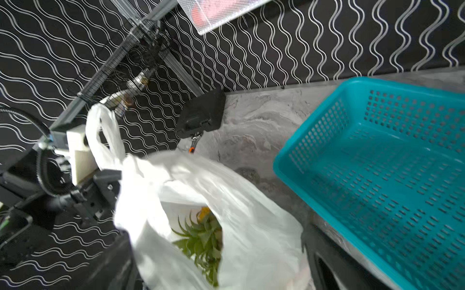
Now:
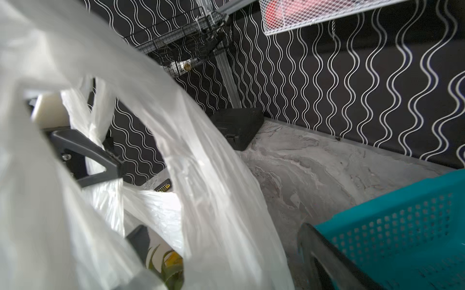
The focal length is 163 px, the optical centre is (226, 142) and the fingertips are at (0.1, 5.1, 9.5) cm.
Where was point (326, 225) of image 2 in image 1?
[282, 151]
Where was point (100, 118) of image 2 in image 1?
[118, 150]
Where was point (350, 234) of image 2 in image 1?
[296, 149]
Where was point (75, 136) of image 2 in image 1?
[107, 172]
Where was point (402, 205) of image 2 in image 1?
[317, 118]
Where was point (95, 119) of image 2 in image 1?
[115, 154]
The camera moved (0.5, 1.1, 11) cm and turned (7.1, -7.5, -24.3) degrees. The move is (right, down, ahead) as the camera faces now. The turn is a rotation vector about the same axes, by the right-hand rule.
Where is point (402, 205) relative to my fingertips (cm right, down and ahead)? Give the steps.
In image 1: (317, 118)
Lens distortion: small
With the camera's turn undone = (317, 118) rotated by (-7.1, 7.5, 24.3) degrees = (345, 184)
Disparity in x = 345 - 402 = -57 px
Pixels from centre = 345 - 226 = 119 px
Depth = (focal length * move right - pixels from centre * move ahead) / disparity = (163 * 0.5 - 119 * 11) / (-57) = (81.5 - 1309) / (-57) = -1227.5 / (-57) = 21.5 cm
Right of the camera: about 23.4 cm
Down from the camera: about 7.9 cm
Offset = (right, down, depth) - fingertips = (23.4, 7.9, 21.5) - (0.1, 5.1, 9.5) = (23.3, 2.8, 12.0) cm
Is that point where the fingertips would close? no
